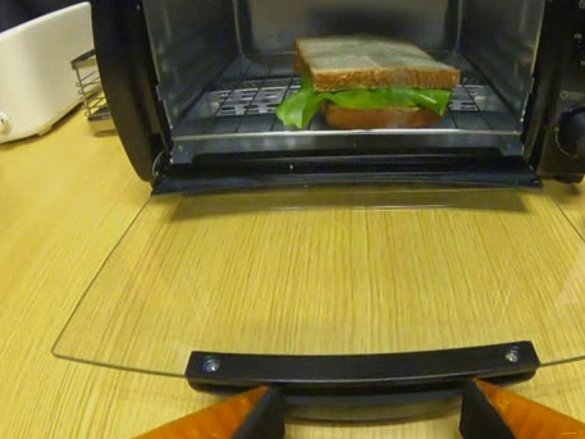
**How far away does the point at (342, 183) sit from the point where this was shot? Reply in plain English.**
28.6 centimetres, roughly.

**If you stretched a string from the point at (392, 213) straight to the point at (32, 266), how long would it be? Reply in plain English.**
26.2 centimetres or so.

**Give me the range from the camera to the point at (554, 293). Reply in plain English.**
Roughly 18.7 centimetres from the viewpoint.

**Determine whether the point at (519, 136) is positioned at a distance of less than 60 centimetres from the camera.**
Yes

